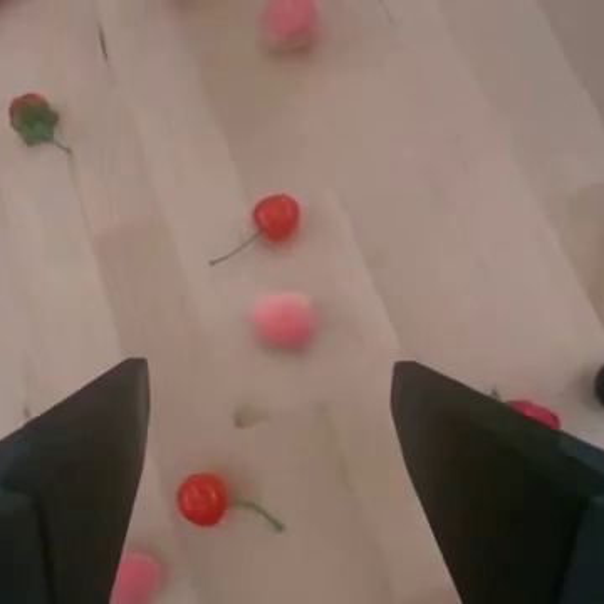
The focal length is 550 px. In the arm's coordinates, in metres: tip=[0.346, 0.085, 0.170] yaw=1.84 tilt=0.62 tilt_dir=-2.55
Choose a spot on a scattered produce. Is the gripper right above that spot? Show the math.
Scattered produce: at (282, 319)
Where the gripper would land: (329, 415)
Gap right in the picture ≈ -0.021 m
Gap up in the picture ≈ 0.048 m
Picture right, in the arm's axes = (cos(yaw), sin(yaw)) = (cos(1.84), sin(1.84)) = (-0.266, 0.964)
Picture up, in the arm's axes = (-sin(yaw), cos(yaw)) = (-0.964, -0.266)
Move = gap right · picture right + gap up · picture up = -0.021 · (-0.266, 0.964) + 0.048 · (-0.964, -0.266) = (-0.041, -0.033) m
New position = tip + move = (0.346, 0.085) + (-0.041, -0.033) = (0.305, 0.052) m
Distance to move = √((-0.041)² + (-0.033)²) = 0.053 m
Lined up (within 0.02 m)? 0.053 ≥ 0.02, so no
